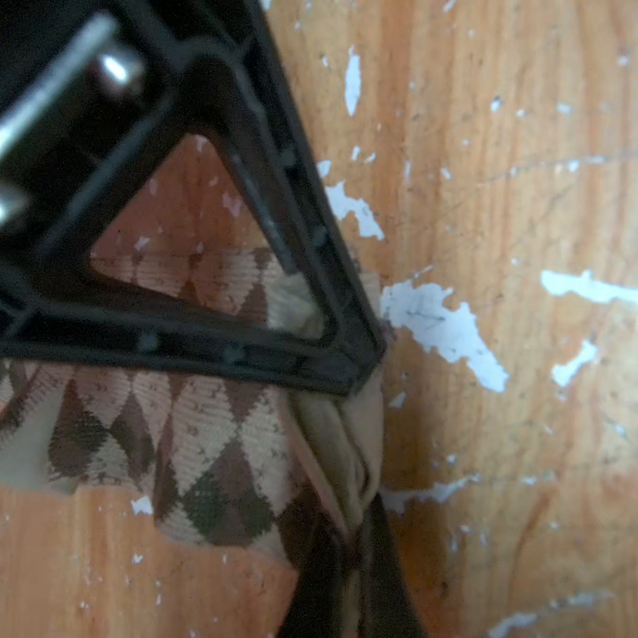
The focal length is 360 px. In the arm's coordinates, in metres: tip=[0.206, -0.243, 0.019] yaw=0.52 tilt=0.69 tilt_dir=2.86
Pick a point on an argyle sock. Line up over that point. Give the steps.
Argyle sock: at (168, 436)
Where the gripper would land: (355, 501)
Error right in the image ≈ -0.057 m
Error up in the image ≈ 0.013 m
Image right, in the arm's axes = (cos(yaw), sin(yaw)) = (cos(0.52), sin(0.52)) = (0.868, 0.497)
Image up, in the arm's axes = (-sin(yaw), cos(yaw)) = (-0.497, 0.868)
Move = error right * image right + error up * image up = -0.057 * (0.868, 0.497) + 0.013 * (-0.497, 0.868) = (-0.056, -0.017) m
New position = tip + move = (0.206, -0.243) + (-0.056, -0.017) = (0.150, -0.260) m
Length of the move = sqrt((-0.056)^2 + (-0.017)^2) = 0.059 m
Lined up before moving (within 0.02 m)? 0.059 >= 0.02, so no
